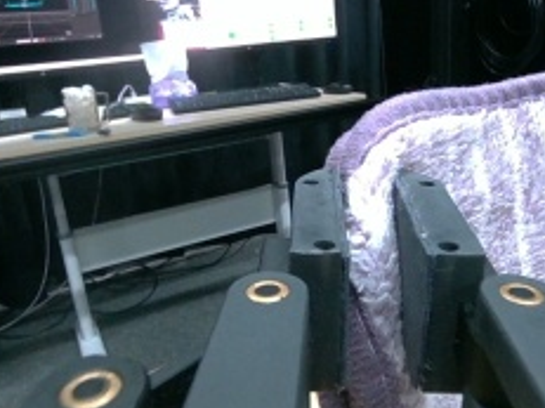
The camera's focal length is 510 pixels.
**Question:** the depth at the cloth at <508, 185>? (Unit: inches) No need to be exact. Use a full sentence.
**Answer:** The distance between the lens and the cloth at <508, 185> is 5 inches.

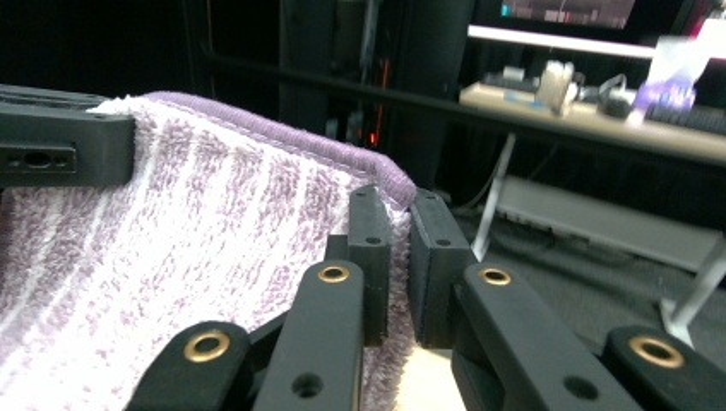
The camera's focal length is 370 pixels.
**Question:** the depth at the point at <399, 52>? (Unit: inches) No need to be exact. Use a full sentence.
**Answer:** The distance between the lens and the point at <399, 52> is 73 inches.

